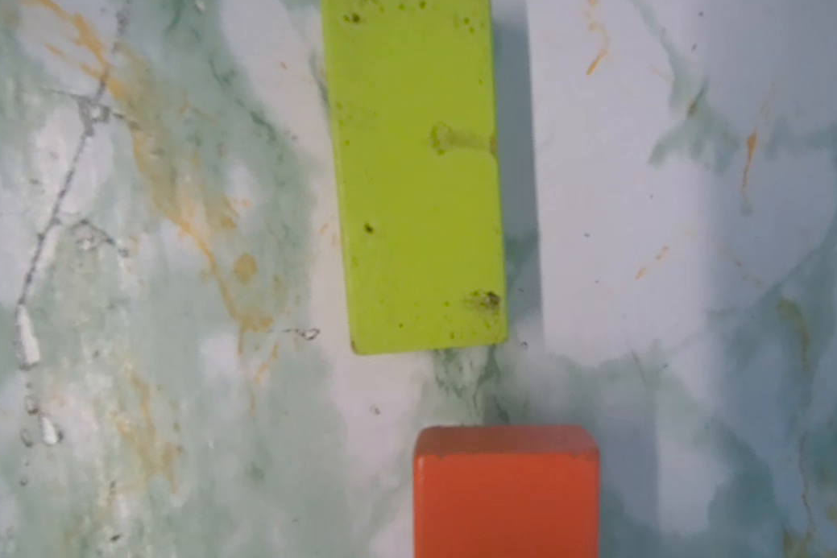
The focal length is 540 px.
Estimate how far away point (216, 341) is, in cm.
10.8
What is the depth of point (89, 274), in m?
0.103
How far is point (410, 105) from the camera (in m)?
0.094
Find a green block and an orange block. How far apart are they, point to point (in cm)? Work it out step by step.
Green block: pixel (416, 167), depth ≈ 9.5 cm
Orange block: pixel (503, 518), depth ≈ 8.1 cm
Difference in the image plane ≈ 5.5 cm
Depth difference = 9.5 - 8.1 = 1.4 cm
Straight-line distance = sqrt(difference in the image plane^2 + depth difference^2) = sqrt(5.5^2 + 1.4^2) = 5.7 cm
